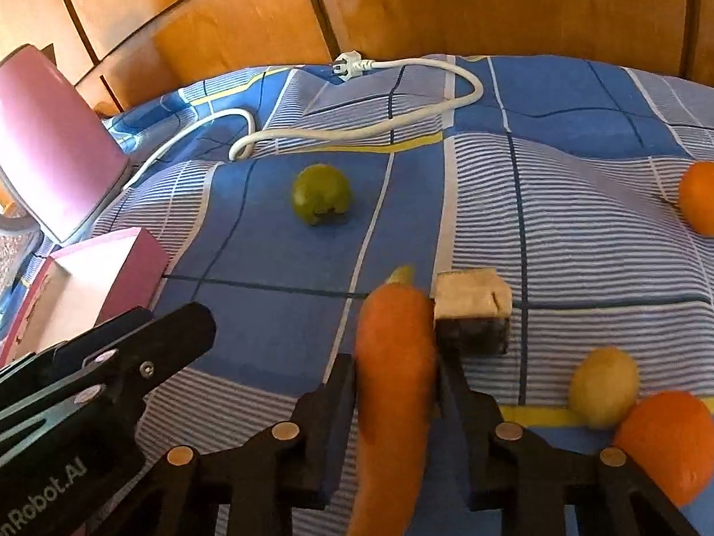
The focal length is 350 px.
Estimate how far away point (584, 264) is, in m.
0.143
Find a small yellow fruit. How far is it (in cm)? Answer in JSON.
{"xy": [604, 380], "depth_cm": 9.5}
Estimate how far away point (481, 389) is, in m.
0.122
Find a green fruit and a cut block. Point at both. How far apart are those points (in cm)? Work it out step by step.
Green fruit: pixel (322, 195), depth ≈ 17.9 cm
Cut block: pixel (472, 308), depth ≈ 11.2 cm
Offset across the image ≈ 8.1 cm
Depth offset = 17.9 − 11.2 = 6.7 cm
Total distance = √(offset across the image² + depth offset²) = √(8.1² + 6.7²) = 10.5 cm
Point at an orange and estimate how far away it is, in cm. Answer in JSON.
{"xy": [670, 443], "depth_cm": 6.6}
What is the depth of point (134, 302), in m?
0.167
